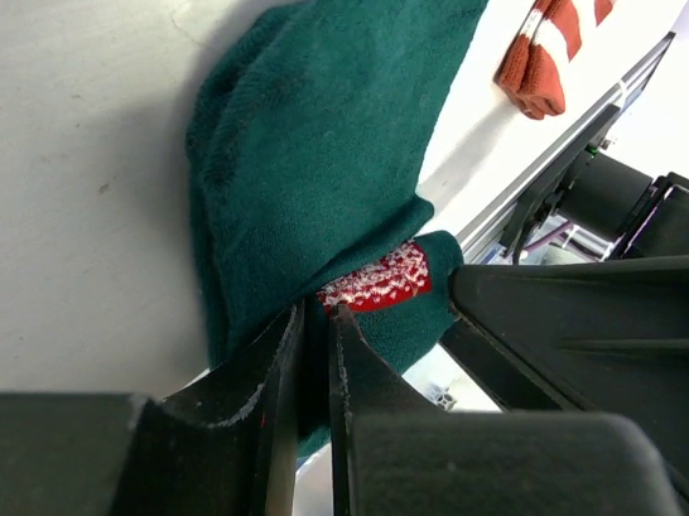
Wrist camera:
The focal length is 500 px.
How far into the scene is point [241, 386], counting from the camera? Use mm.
83

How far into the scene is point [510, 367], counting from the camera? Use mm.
180

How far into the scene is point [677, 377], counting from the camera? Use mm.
134

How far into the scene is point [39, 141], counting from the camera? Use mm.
65

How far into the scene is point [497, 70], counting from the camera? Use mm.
185

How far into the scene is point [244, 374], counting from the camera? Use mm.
89

